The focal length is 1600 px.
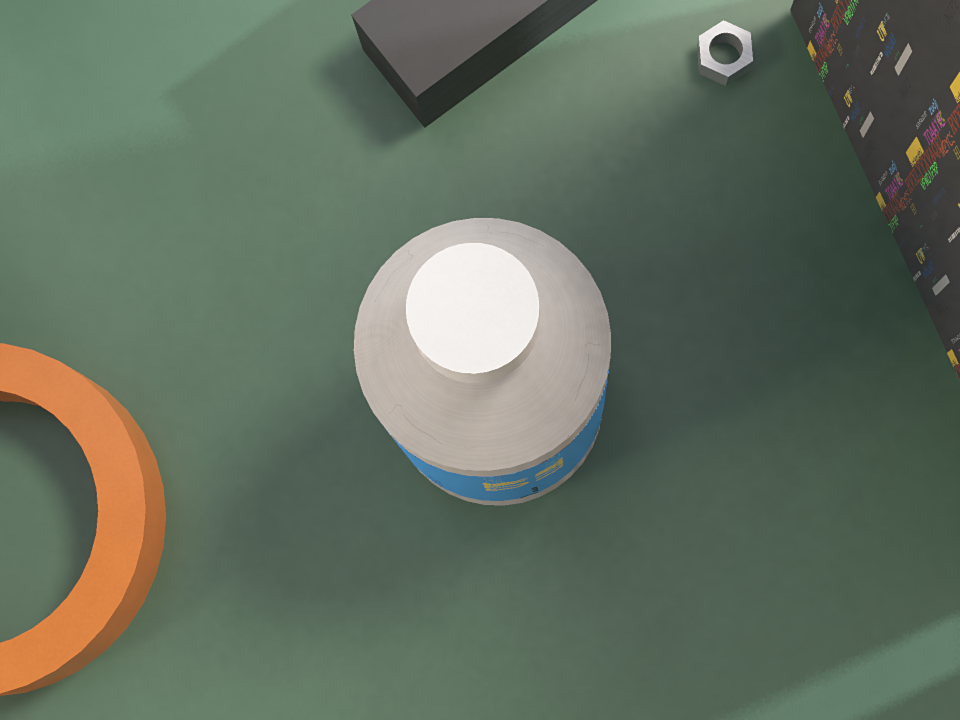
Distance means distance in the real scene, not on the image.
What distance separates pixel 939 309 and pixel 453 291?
7.18 inches

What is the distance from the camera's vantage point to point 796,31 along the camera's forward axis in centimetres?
50.5

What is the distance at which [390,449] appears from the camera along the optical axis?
48.7 cm

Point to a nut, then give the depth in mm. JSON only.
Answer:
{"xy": [729, 37], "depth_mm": 500}

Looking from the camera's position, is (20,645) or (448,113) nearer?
(20,645)

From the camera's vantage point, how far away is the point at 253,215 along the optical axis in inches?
19.81

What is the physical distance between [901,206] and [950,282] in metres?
0.03

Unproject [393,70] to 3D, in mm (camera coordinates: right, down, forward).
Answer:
(-26, -87, 482)

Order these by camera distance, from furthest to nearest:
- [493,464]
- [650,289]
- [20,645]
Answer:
[650,289] > [20,645] > [493,464]

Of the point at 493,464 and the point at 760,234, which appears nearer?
the point at 493,464

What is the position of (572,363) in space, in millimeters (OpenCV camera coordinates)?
(22, 1, 384)

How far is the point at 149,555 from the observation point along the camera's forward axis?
1.549 feet

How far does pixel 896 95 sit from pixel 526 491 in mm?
150

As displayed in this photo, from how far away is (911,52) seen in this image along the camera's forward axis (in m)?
0.41

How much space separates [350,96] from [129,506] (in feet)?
0.48

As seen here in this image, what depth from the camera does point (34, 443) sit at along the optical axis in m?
0.49

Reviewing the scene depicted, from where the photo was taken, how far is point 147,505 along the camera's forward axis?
0.47 m

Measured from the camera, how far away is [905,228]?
1.560ft
